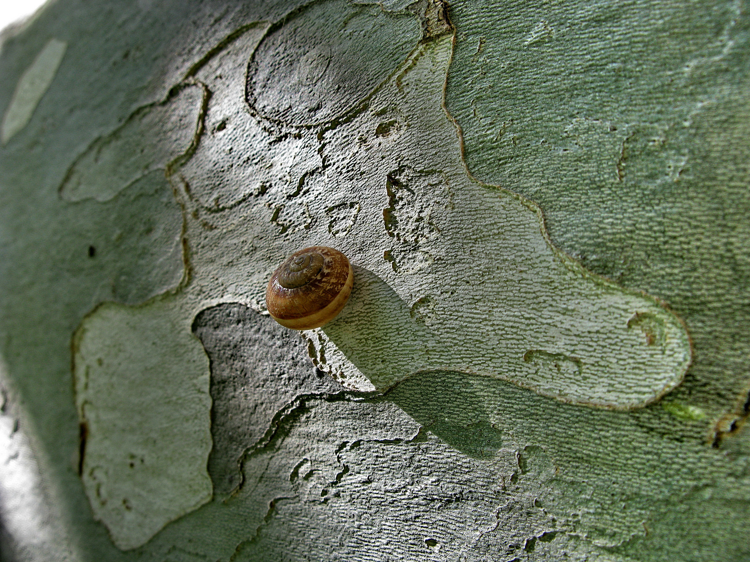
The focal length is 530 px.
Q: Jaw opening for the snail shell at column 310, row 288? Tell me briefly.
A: roughly 0.6 inches
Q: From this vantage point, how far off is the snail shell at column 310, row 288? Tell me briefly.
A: Approximately 3.0 inches.
